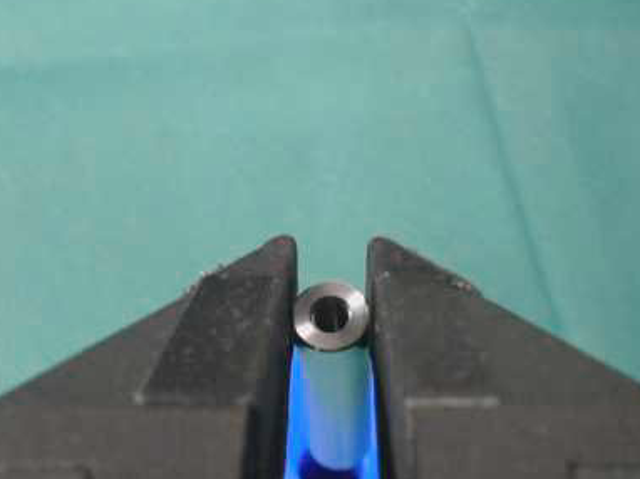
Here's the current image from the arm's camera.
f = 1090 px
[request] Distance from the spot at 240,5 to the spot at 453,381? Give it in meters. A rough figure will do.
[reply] ~0.28 m
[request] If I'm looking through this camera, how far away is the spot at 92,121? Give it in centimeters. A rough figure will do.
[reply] ~33 cm
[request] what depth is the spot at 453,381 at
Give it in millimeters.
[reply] ~102 mm
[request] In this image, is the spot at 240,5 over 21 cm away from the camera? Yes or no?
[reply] yes
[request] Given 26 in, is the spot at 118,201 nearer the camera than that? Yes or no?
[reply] yes
